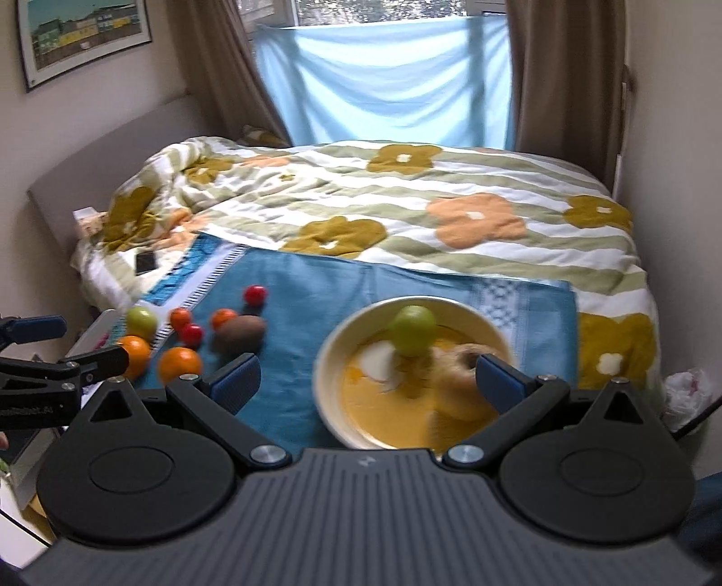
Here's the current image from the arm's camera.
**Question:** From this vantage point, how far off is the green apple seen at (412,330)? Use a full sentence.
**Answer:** Relative to the camera, the green apple seen at (412,330) sits at a depth of 33.6 cm.

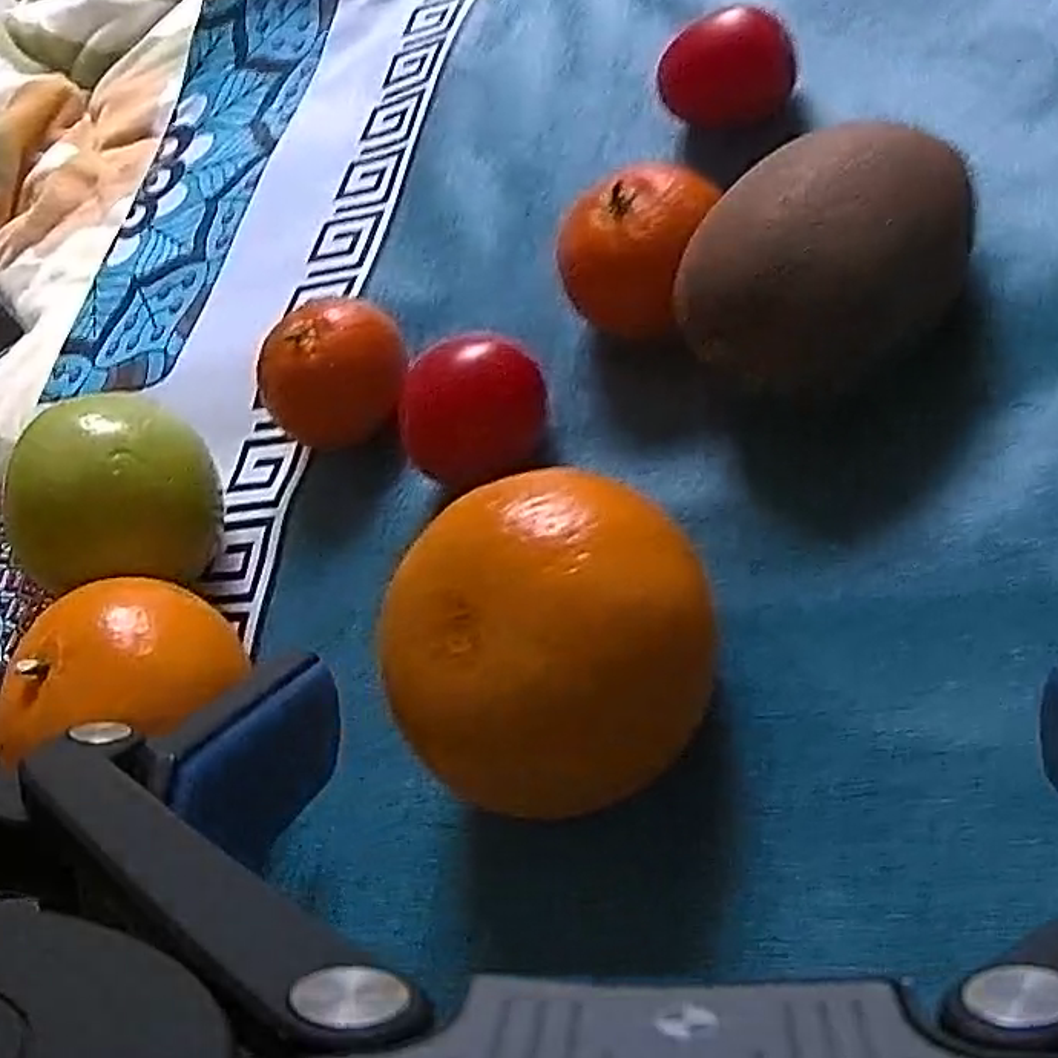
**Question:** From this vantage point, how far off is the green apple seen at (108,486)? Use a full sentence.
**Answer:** Relative to the camera, the green apple seen at (108,486) sits at a depth of 23.3 cm.

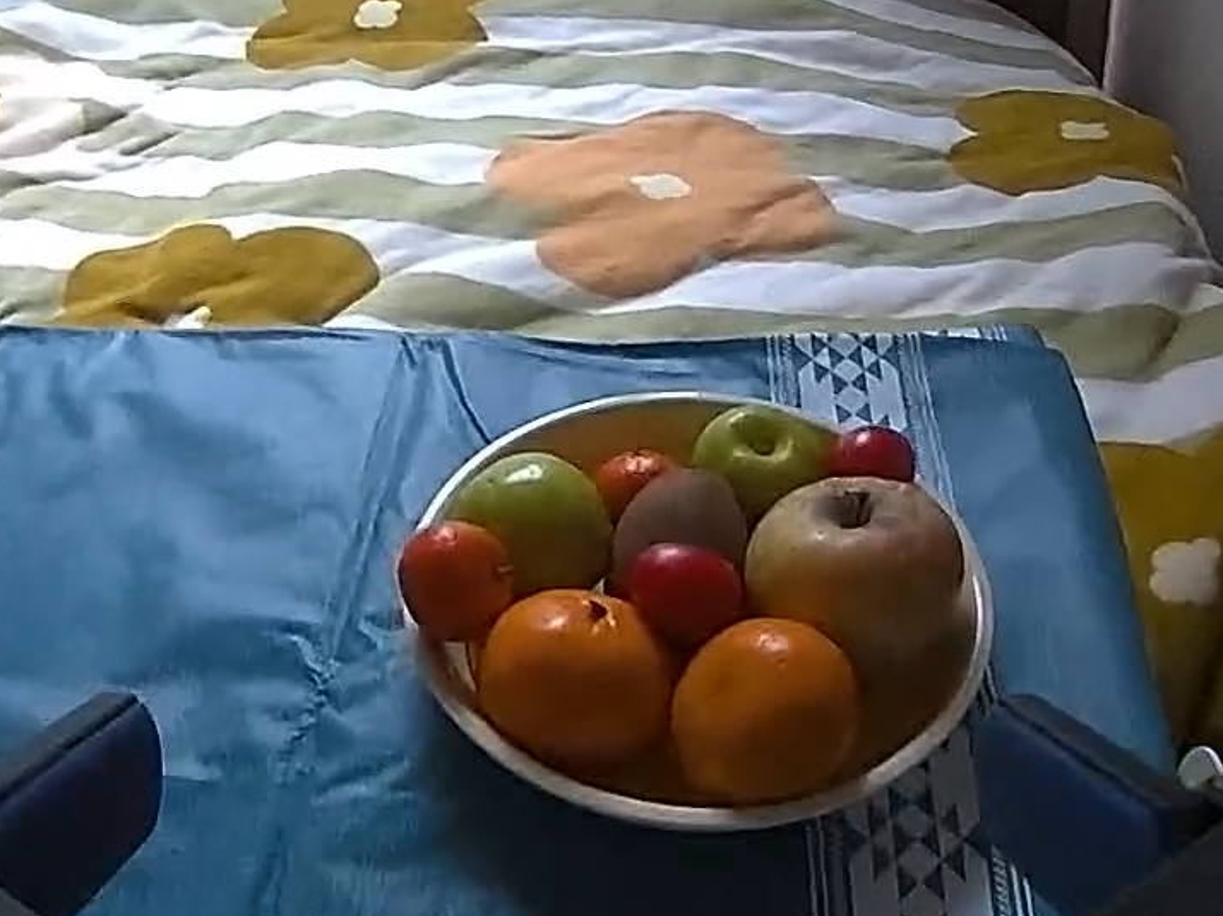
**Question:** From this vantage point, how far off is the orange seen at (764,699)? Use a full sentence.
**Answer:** Relative to the camera, the orange seen at (764,699) sits at a depth of 35.7 cm.

